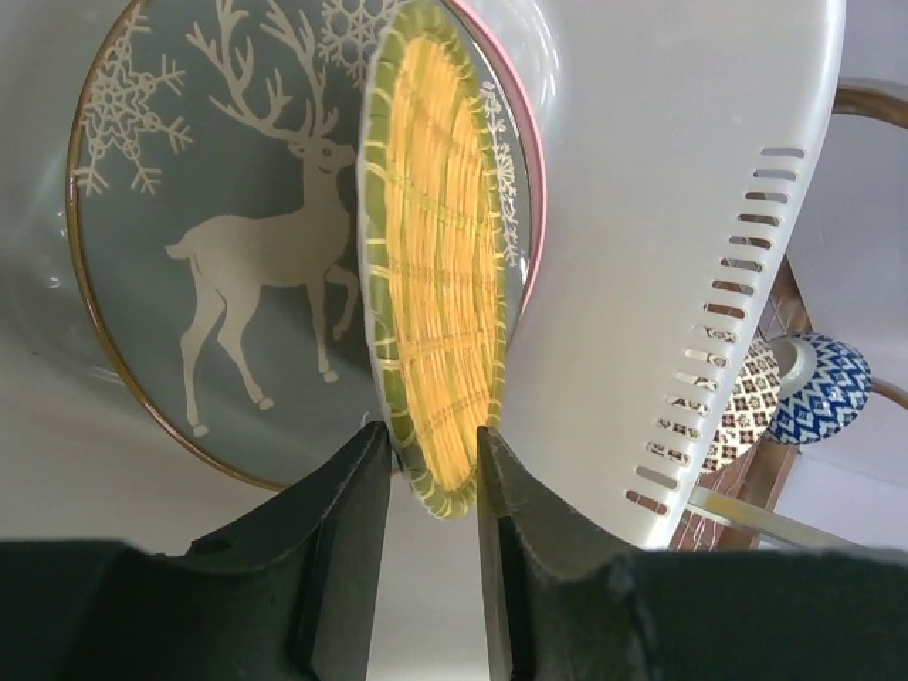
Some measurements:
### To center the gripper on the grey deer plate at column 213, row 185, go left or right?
left

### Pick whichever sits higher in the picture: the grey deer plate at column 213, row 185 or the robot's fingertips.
the grey deer plate at column 213, row 185

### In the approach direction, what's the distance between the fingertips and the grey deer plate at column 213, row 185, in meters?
0.083 m

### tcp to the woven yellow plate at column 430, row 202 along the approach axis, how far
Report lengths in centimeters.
7.4 cm

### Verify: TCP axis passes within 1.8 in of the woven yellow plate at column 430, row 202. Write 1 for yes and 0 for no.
1

